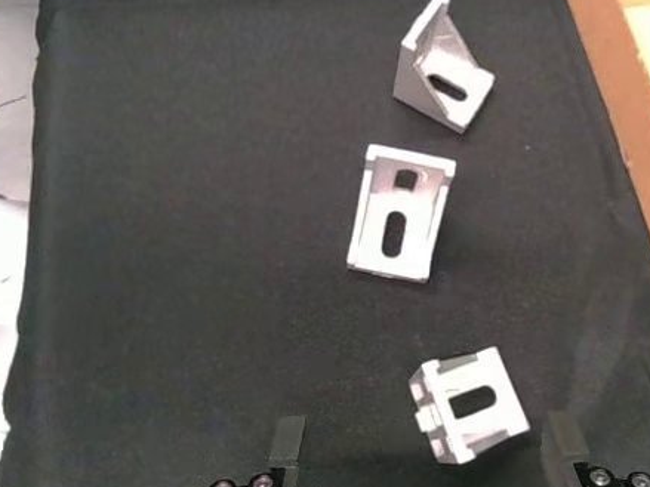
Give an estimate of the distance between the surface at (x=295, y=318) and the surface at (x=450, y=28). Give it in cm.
Around 14.9cm
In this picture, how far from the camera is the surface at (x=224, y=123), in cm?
Around 27.7cm
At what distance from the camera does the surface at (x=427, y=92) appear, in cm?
Around 26.3cm
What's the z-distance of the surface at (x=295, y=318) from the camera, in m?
Around 0.245m
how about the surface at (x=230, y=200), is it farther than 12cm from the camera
Yes
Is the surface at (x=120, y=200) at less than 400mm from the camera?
Yes
